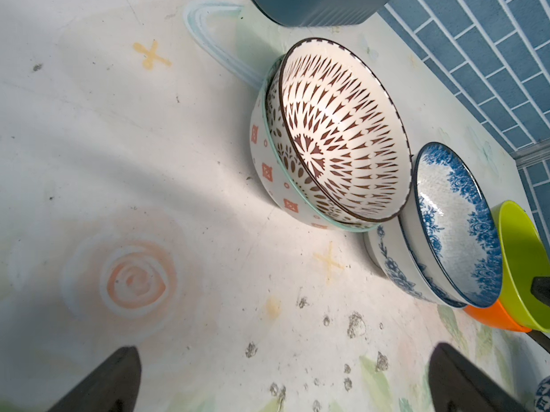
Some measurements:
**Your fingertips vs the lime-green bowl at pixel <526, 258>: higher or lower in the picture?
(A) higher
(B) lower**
B

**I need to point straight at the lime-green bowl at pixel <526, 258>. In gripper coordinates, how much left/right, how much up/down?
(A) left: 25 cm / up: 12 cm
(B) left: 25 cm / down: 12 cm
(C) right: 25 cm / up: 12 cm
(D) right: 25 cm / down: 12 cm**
D

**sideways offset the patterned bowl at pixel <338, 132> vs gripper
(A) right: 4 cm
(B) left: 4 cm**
A

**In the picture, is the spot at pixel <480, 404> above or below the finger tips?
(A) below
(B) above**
A

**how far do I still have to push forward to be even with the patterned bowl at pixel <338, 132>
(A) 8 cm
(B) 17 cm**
B

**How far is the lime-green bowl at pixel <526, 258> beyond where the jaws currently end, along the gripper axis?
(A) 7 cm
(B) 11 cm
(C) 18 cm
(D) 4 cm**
C

